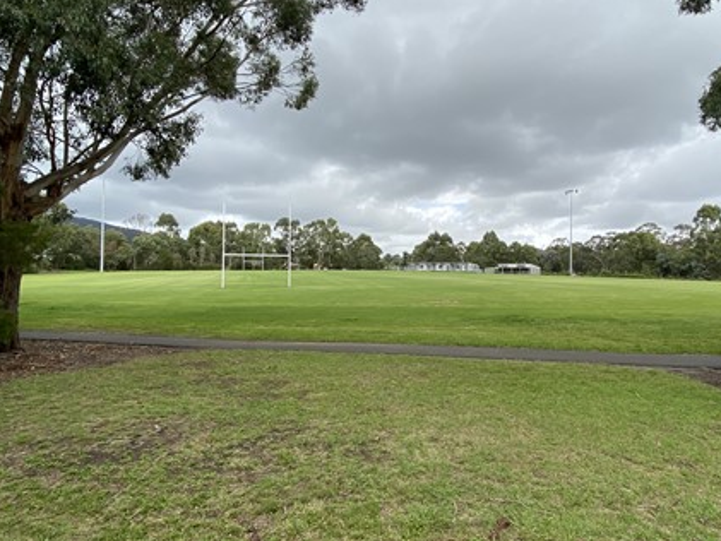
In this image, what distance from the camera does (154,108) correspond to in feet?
31.2

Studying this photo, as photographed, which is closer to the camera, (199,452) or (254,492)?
(254,492)

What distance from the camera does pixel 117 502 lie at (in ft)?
12.4

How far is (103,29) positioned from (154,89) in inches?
64.3

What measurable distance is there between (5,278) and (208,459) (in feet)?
25.3

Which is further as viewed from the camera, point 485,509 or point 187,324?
point 187,324

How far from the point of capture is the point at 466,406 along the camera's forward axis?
6.15m

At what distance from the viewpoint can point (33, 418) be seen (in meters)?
5.93

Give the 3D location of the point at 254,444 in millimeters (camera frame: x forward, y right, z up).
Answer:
(4893, -963, -1626)

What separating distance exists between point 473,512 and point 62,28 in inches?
315

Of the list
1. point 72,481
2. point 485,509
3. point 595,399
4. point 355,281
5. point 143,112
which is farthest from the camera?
point 355,281

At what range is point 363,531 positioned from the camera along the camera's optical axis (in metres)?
3.25

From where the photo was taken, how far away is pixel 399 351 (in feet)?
34.3

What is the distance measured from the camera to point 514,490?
12.3 feet

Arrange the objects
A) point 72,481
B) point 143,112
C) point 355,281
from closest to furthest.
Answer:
point 72,481
point 143,112
point 355,281

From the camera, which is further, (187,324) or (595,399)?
(187,324)

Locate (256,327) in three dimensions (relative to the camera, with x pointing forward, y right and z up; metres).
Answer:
(14.28, -2.77, -1.57)

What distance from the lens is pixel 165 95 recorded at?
9.44 meters

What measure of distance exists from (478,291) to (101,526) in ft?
101

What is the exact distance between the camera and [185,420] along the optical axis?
570 centimetres

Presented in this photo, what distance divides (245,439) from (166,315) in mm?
13449

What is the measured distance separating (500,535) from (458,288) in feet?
113

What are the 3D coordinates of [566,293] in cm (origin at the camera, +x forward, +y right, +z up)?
(3048, 1286, -145)
